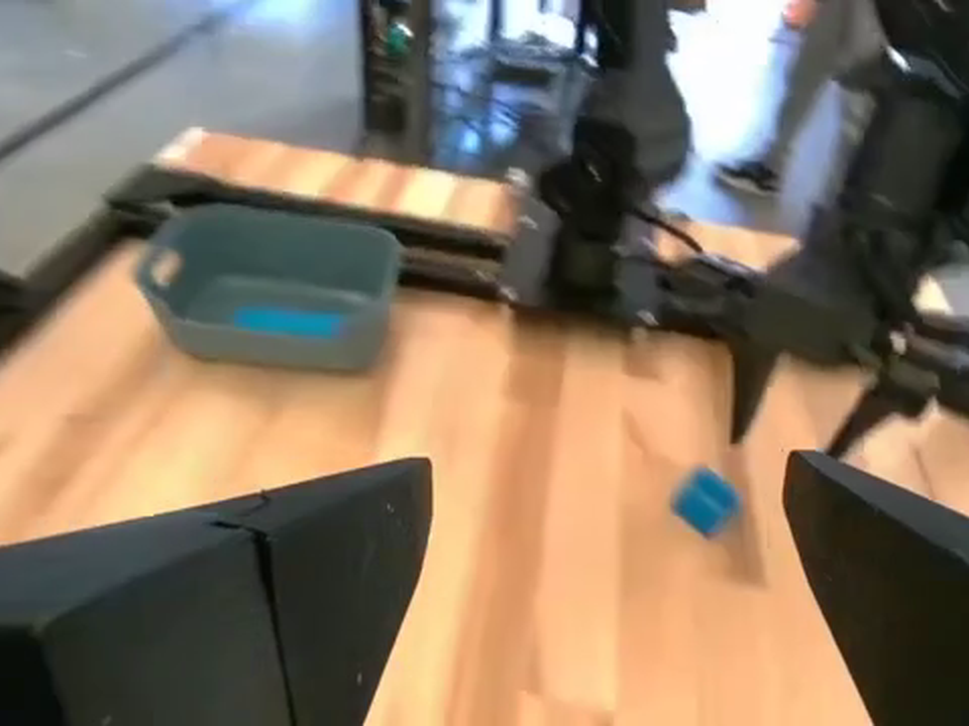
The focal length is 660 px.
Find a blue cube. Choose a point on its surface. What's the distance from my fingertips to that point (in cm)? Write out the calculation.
Where the fingertips would meet: pixel (608, 484), depth: about 11.0 cm
Blue cube: pixel (705, 505), depth: about 39.2 cm
Forward = object depth - fingertip depth = 39.2 - 11.0 = 28.2 cm
Right of the fingertips: about 8.5 cm
Down from the fingertips: about 6.2 cm
Total distance = sqrt(forward^2 + right^2 + down^2) = sqrt(28.2^2 + 8.5^2 + 6.2^2) = 30.1 cm
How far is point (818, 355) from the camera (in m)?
0.291
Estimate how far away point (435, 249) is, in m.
0.547
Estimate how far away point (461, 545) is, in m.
0.367
